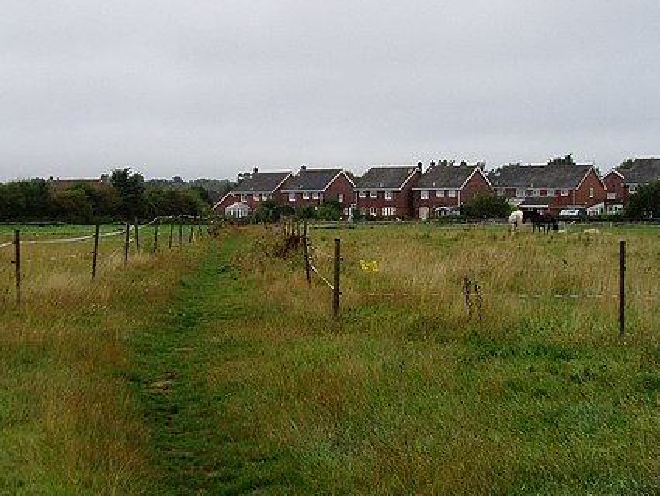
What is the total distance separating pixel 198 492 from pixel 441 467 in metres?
1.82

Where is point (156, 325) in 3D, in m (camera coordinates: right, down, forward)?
(-2.85, 1.28, 12.85)

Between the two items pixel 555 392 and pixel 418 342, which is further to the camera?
pixel 418 342

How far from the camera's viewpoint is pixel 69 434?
20.0 feet

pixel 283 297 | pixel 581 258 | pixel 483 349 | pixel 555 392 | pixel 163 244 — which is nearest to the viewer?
pixel 555 392

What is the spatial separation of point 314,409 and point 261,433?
1.95 ft

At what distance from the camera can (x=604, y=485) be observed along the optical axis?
532 cm

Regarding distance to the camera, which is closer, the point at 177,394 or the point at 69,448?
the point at 69,448

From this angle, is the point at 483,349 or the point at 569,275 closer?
the point at 483,349

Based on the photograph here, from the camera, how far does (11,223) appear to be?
61573 millimetres

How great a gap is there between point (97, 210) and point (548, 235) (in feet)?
160

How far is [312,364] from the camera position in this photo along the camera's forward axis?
9109 millimetres

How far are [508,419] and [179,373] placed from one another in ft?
14.4

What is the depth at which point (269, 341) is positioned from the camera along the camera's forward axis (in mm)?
10808

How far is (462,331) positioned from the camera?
10.9 m

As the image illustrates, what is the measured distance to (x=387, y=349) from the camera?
9.79m

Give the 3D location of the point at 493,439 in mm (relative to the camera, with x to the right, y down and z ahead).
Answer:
(1239, 1476, 6286)

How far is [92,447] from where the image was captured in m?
5.94

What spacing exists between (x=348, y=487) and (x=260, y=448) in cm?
137

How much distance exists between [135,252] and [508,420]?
1963 cm

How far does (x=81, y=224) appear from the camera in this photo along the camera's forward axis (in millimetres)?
68062

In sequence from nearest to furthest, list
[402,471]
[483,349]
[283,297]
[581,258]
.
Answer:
1. [402,471]
2. [483,349]
3. [283,297]
4. [581,258]

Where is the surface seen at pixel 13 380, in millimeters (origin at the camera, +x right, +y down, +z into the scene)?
(-3275, 1368, 7923)
